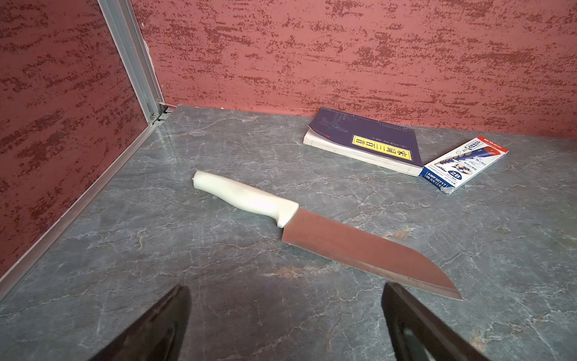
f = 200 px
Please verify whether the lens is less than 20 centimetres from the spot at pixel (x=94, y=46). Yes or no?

No

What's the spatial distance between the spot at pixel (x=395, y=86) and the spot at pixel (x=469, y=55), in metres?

Close to 0.125 metres.

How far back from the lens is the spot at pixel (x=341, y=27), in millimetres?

It's about 343 millimetres away.

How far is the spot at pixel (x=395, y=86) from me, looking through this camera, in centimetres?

Roughly 39.8 centimetres.

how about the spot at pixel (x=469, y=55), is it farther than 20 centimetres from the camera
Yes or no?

Yes

